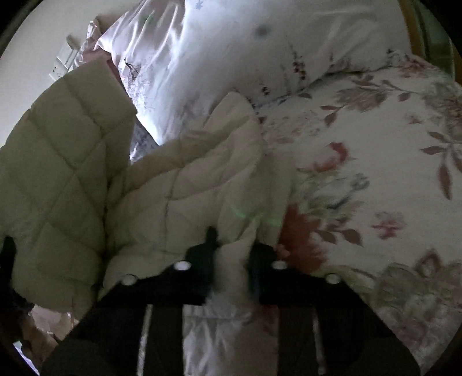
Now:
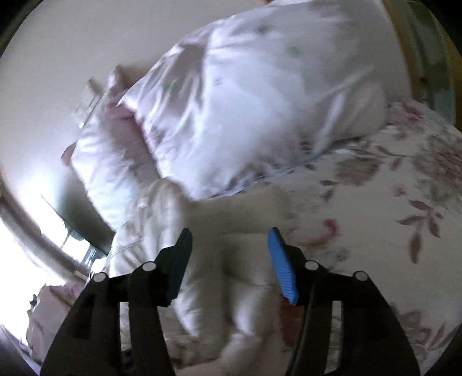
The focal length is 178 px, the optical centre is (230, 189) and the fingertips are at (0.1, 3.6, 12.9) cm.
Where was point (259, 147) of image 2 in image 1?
[243, 66]
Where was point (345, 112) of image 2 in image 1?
[342, 38]
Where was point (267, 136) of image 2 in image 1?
[252, 54]
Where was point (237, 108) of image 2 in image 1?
[218, 26]
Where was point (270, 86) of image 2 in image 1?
[256, 3]
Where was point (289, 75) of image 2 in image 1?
out of view
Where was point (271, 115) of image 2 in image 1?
[257, 30]
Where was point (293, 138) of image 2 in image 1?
[284, 57]
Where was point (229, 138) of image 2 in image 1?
[208, 58]
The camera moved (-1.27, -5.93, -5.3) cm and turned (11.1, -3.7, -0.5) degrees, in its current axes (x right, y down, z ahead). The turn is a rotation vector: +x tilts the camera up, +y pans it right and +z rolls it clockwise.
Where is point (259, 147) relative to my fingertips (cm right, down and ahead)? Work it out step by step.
In image 1: (243, 66)
Lens distortion: too large to triangulate
Depth by eye ~ 28.1 cm
Right of the camera ~ 4.8 cm
Down from the camera ~ -6.8 cm
From the fingertips = (right, down, depth) - fingertips = (4.8, -6.8, 28.1) - (0.1, 3.6, 12.9) = (4.7, -10.4, 15.2) cm
Between the fingers? no
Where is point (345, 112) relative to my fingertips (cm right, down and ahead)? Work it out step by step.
In image 1: (342, 38)
Lens distortion: too large to triangulate
Depth by eye ~ 22.0 cm
Right of the camera ~ 18.2 cm
Down from the camera ~ -12.1 cm
From the fingertips = (right, down, depth) - fingertips = (18.2, -12.1, 22.0) - (0.1, 3.6, 12.9) = (18.1, -15.7, 9.1) cm
Between the fingers? no
